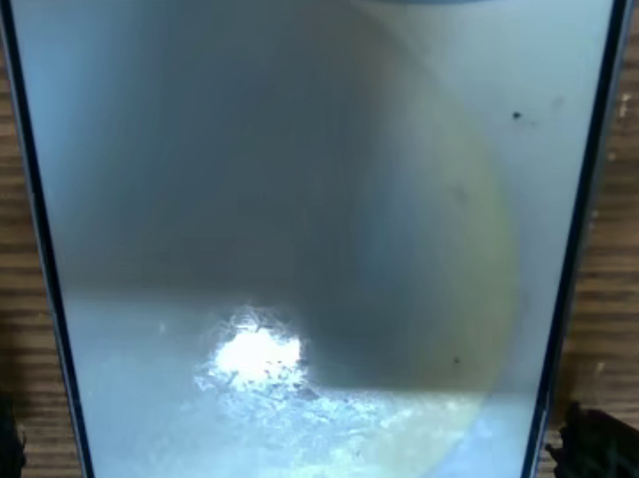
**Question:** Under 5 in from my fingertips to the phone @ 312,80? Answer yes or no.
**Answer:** yes

